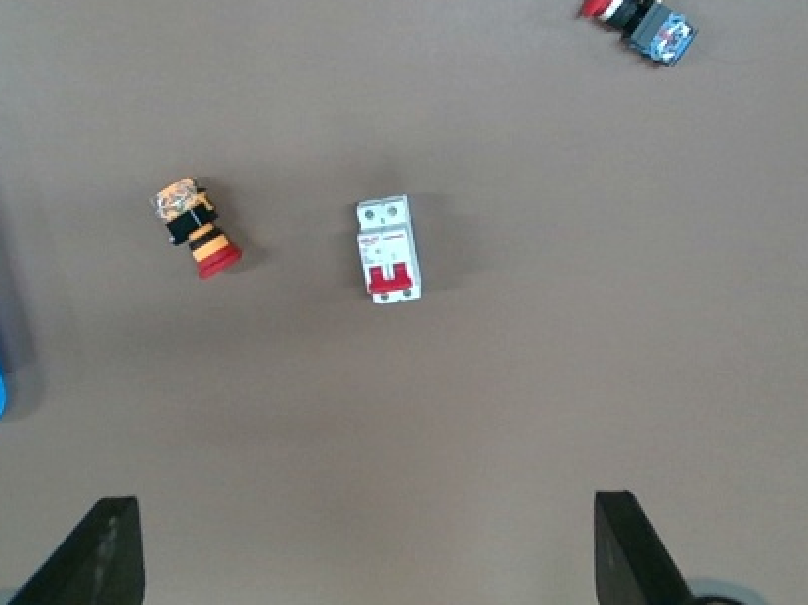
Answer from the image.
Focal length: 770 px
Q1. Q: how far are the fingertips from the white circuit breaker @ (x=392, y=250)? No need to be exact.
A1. 0.40 meters

